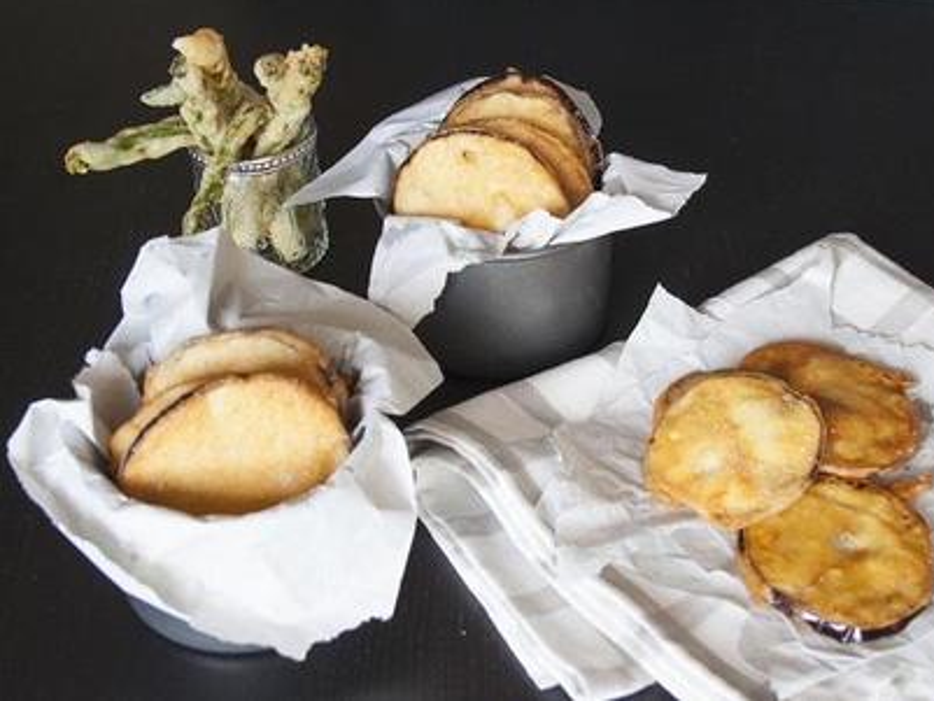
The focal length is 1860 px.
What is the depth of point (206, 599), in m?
0.693
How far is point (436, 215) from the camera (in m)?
0.830
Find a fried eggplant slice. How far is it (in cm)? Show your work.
Position in the image: (236, 445)
Edge pixels: (117, 476), (341, 422)
Span in the image = sqrt((341 - 117)^2 + (476 - 422)^2) = 230 px
True span ≈ 8.8 cm
Depth = focal length * true span / span in the image = 1860 * 8.8 / 230 = 71.2 cm
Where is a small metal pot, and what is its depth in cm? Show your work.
Position in the image: (520, 310)
Edge pixels: (429, 348), (609, 275)
Span in the image = sqrt((609 - 429)^2 + (348 - 275)^2) = 194 px
True span ≈ 8.7 cm
Depth = focal length * true span / span in the image = 1860 * 8.7 / 194 = 83.4 cm
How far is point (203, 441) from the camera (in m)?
0.711
